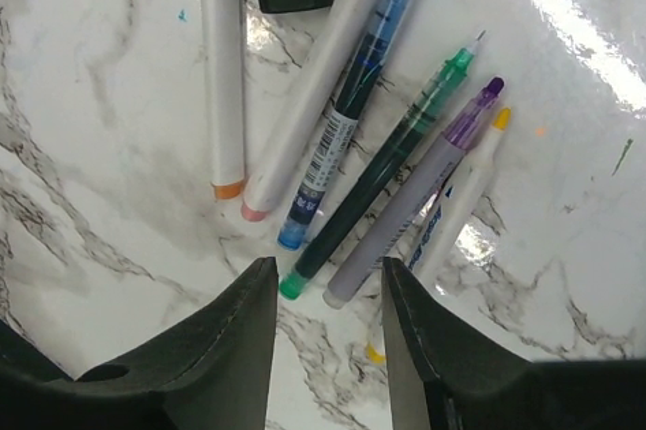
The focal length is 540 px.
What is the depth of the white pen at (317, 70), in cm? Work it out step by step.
Physical span: about 1.2 cm
Edges: (304, 64), (336, 79)
Apparent span = sqrt((336 - 304)^2 + (79 - 64)^2) = 35 px
Distance = focal length * physical span / apparent span = 540 * 1.2 / 35 = 18.5 cm
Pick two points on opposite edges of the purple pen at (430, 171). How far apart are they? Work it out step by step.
Physical span: about 10.8 cm
Edges: (328, 303), (502, 81)
Apparent span = sqrt((502 - 328)^2 + (303 - 81)^2) = 282 px
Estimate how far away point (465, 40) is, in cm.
17.5
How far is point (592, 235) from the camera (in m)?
0.19
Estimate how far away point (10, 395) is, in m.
0.04
